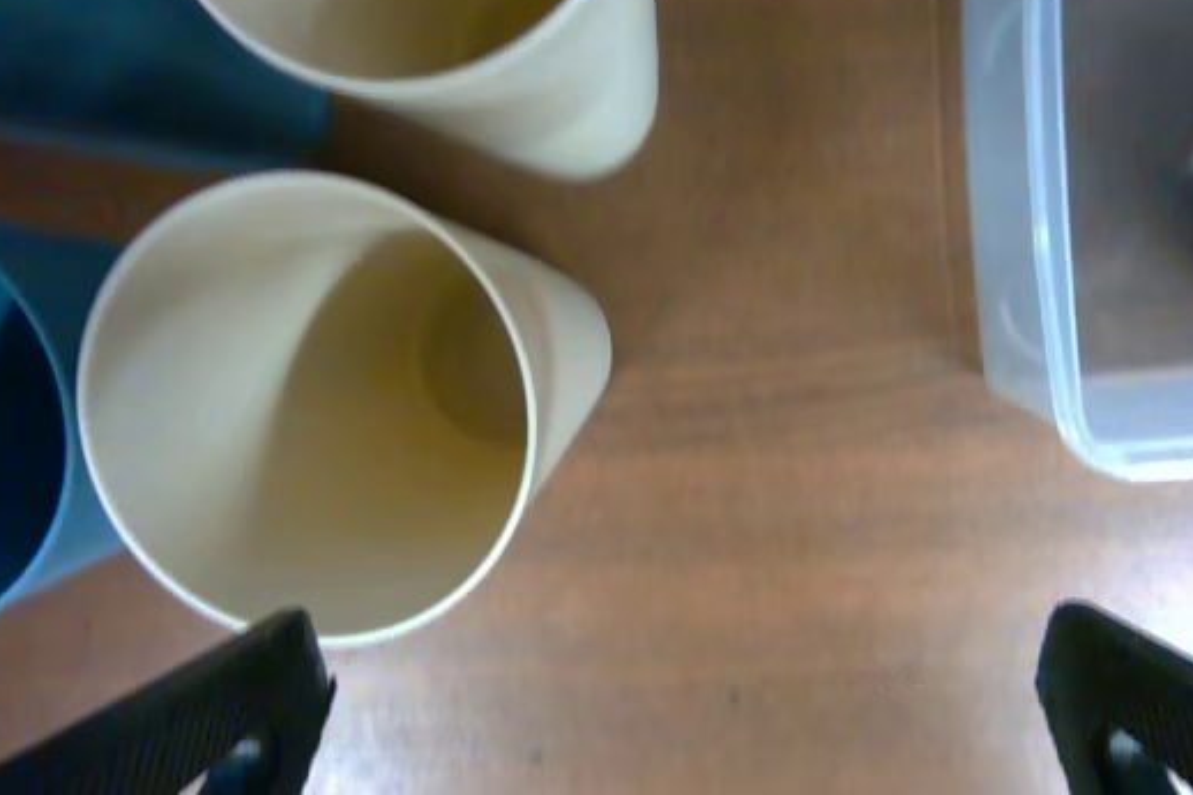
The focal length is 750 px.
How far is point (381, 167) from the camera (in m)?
0.30
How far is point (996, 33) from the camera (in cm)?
23.6
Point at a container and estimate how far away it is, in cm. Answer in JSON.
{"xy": [1187, 383], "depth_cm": 29.5}
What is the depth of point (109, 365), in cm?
14.7
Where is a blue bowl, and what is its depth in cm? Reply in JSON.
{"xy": [56, 538], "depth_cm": 14.8}
